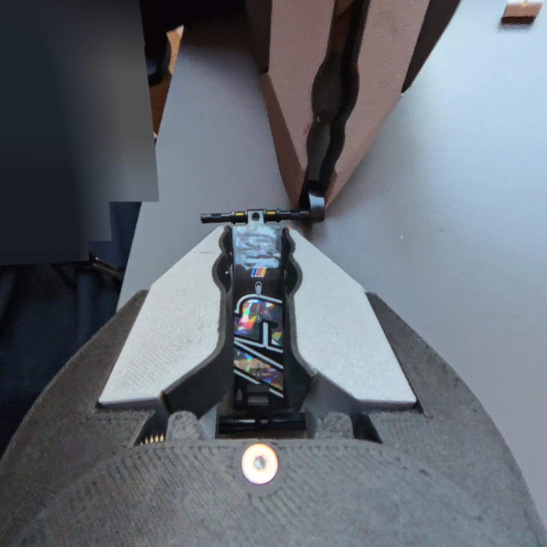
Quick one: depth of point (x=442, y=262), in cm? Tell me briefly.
Measured from the camera, point (x=442, y=262) is 14.1 cm away.
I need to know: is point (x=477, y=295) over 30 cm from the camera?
no
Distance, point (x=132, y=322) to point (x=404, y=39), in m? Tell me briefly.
The distance separating point (x=132, y=322) and point (x=404, y=39) is roughly 0.151 m.
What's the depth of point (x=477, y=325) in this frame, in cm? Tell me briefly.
From where the picture was taken, point (x=477, y=325) is about 13.1 cm away.
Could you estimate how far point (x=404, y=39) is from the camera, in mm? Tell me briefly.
Point (x=404, y=39) appears at a camera distance of 121 mm.
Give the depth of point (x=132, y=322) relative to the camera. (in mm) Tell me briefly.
The camera sees point (x=132, y=322) at a depth of 81 mm.
